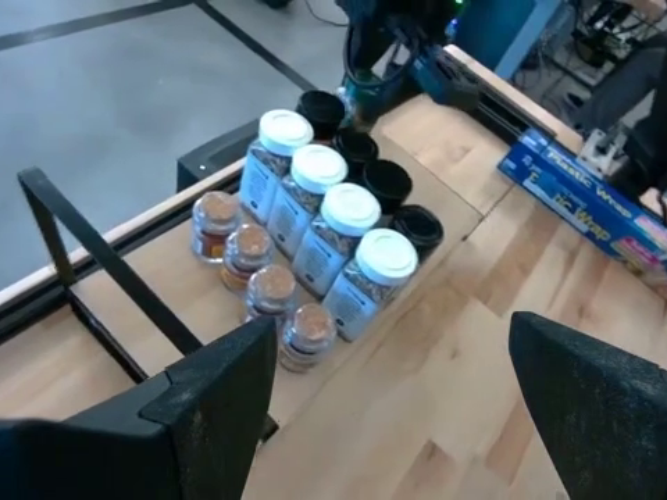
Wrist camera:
What planar move lines the claw up with the white-topped jar seen at (284, 127), no forward motion? Reply in plain English. Move 64 mm to the left and 26 mm up.
Suppose you drive the end effector forward by 200 mm. Would you still come up short of the white-topped jar seen at (284, 127)? Yep
